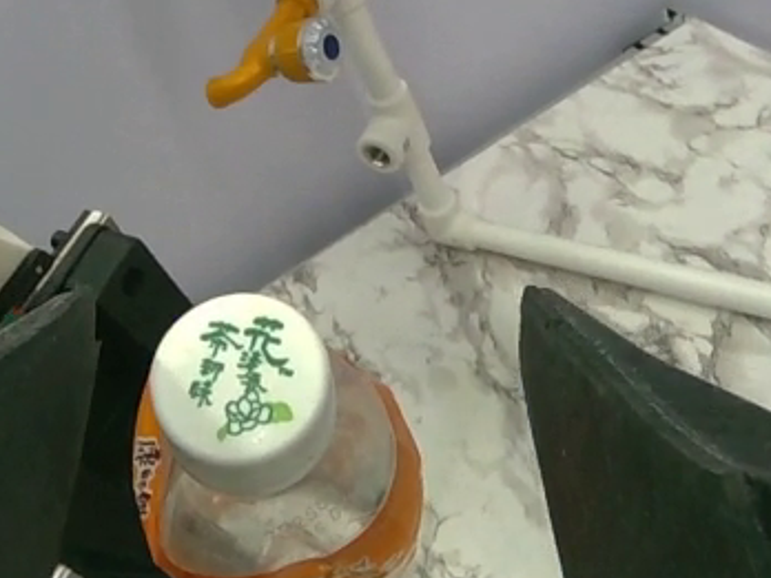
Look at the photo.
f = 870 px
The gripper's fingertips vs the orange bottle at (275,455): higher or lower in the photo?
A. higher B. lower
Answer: A. higher
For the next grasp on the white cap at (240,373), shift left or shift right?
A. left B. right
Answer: A. left
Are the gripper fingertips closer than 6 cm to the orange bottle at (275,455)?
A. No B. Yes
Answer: B. Yes
